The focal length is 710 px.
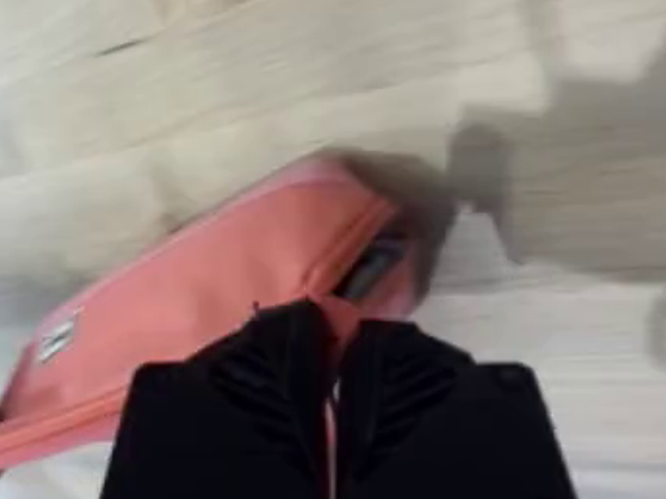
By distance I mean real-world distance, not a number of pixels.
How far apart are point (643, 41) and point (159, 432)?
7.62 inches

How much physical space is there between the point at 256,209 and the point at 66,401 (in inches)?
4.75

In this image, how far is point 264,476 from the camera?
0.406 ft

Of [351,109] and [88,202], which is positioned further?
[88,202]

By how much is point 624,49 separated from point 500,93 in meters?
0.043

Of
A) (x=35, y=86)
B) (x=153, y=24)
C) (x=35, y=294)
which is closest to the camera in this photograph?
(x=153, y=24)

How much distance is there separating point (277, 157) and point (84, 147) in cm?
11.5

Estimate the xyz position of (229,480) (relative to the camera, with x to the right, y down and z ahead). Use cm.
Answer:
(-1.8, 4.1, 12.3)

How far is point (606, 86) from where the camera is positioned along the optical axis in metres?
0.241

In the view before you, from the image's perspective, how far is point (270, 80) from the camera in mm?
298

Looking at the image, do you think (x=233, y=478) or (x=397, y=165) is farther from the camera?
(x=397, y=165)

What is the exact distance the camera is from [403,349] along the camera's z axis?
159 mm

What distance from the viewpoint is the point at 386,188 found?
0.294 m

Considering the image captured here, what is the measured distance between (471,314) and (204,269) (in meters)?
0.113

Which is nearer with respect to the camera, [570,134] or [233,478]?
[233,478]

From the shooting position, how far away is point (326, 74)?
0.286m

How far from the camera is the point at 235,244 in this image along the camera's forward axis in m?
0.266

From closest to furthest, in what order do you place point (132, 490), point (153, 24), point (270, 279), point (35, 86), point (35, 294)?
point (132, 490) < point (270, 279) < point (153, 24) < point (35, 86) < point (35, 294)

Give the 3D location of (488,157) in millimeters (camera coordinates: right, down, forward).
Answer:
(59, -35, 269)

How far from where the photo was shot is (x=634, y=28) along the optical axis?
23.0 centimetres

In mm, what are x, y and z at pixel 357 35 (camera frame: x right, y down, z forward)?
(9, -82, 273)

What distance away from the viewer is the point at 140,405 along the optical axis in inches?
5.46

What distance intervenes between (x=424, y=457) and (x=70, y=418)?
0.663ft
